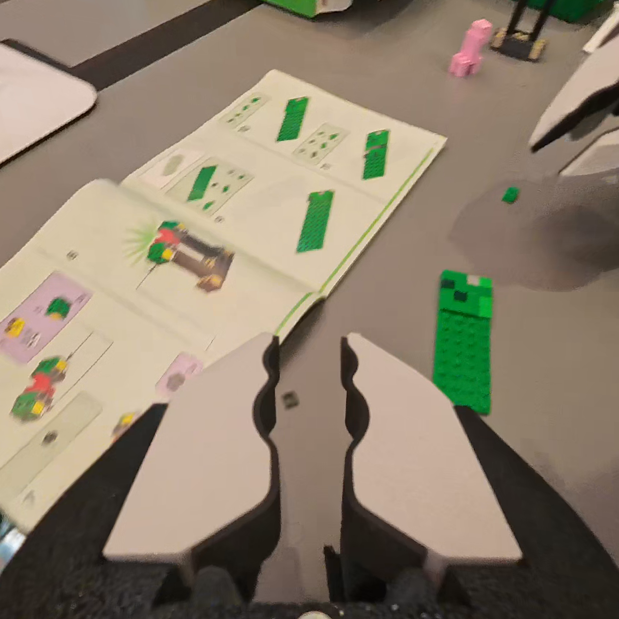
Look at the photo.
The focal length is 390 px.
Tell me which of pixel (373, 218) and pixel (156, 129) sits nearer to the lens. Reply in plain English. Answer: Pixel (373, 218) is the nearer one.
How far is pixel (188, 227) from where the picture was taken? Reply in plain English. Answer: The camera is 26.4 centimeters from pixel (188, 227).
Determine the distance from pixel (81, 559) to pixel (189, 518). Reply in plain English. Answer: The distance is about 1.7 centimeters.
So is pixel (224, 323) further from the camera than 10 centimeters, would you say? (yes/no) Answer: yes
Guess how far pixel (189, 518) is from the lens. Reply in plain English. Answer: I'd say 6.4 centimeters.
